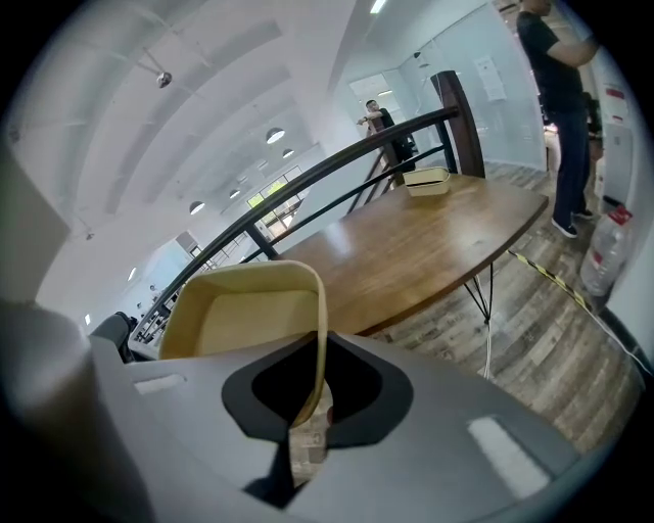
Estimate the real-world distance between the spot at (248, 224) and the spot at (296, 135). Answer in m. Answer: ~5.35 metres
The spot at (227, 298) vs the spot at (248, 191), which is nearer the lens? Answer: the spot at (227, 298)
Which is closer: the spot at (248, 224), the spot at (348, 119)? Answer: the spot at (248, 224)
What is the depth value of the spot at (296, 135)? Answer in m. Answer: ~4.36 metres
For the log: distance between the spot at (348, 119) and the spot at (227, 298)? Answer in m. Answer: ~3.39 metres
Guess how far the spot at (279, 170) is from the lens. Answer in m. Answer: ~4.99 metres
